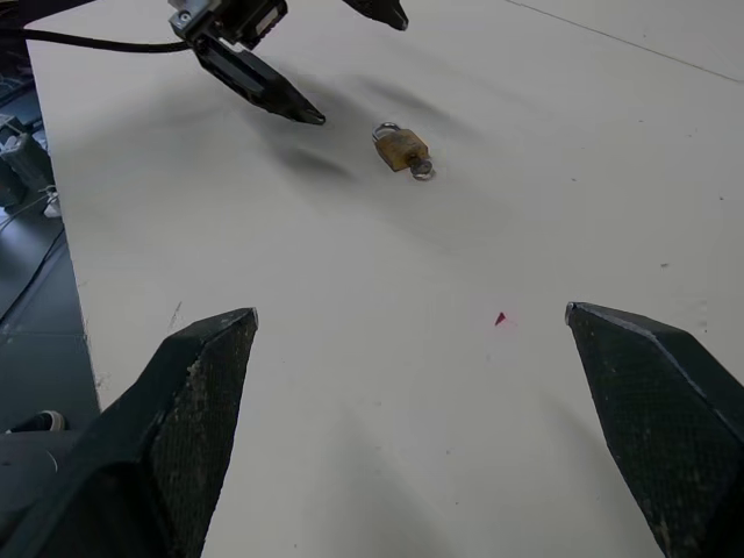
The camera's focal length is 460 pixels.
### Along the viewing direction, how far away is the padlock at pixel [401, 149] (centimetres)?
It's roughly 26.1 centimetres from the lens.

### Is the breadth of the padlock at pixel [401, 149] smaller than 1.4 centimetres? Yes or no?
no

